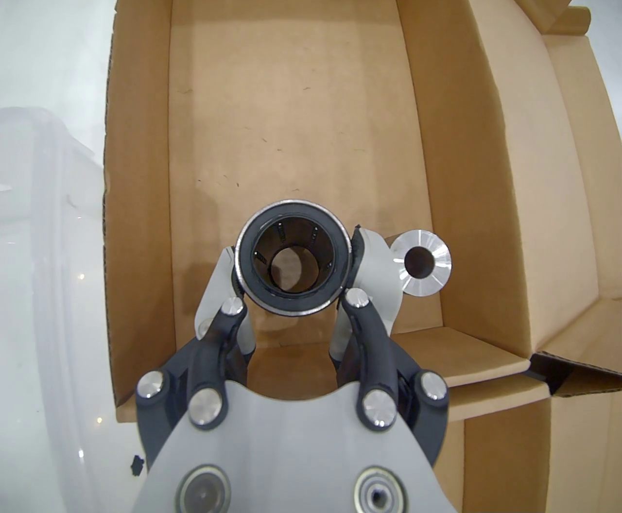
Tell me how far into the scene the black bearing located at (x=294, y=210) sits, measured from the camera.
0.111 m

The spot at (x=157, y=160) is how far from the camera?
0.153 m

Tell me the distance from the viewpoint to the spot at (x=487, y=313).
0.141 m

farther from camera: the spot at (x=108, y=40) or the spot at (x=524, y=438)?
the spot at (x=108, y=40)

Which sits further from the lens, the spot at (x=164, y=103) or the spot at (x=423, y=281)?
the spot at (x=164, y=103)

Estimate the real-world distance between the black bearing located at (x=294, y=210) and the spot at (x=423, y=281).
0.082 m

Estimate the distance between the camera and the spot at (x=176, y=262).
0.166 m

